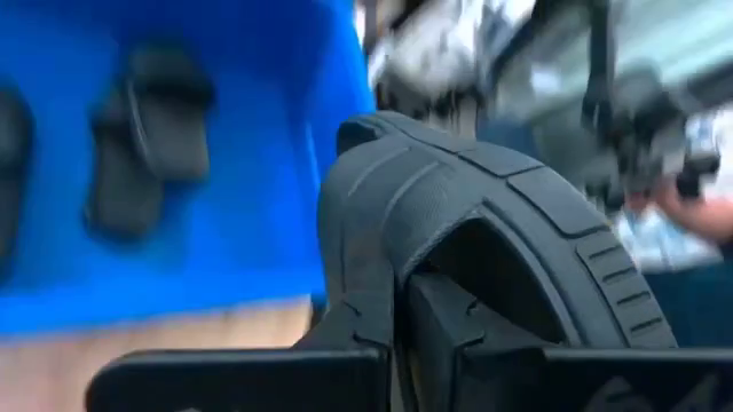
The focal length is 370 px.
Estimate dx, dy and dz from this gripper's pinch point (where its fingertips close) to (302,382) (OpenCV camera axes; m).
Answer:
(-0.016, -0.002, -0.074)

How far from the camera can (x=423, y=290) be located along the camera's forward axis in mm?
81

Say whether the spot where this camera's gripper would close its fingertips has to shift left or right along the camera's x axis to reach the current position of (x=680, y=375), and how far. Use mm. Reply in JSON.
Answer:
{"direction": "right", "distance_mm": 20}

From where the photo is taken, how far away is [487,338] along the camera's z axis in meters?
0.061

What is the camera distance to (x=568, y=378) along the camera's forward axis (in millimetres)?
36

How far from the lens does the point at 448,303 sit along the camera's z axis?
0.073 meters

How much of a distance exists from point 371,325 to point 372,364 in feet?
0.099

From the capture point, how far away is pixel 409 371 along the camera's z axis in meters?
0.089

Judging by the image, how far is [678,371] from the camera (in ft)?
0.117

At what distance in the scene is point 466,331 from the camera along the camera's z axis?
63mm

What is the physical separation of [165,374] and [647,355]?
0.151 feet

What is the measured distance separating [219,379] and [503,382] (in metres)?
0.033

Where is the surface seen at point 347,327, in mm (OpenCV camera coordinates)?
(-4, 20, 63)

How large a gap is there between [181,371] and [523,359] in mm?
35

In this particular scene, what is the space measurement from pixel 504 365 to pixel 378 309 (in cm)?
3.0

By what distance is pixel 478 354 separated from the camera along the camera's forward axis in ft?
0.178

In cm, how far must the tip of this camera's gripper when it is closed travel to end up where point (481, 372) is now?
5.9

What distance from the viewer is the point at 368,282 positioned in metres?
0.085

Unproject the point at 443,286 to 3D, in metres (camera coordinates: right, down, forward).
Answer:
(0.017, 0.017, 0.082)

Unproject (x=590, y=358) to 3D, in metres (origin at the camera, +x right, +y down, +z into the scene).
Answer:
(0.021, 0.014, 0.035)
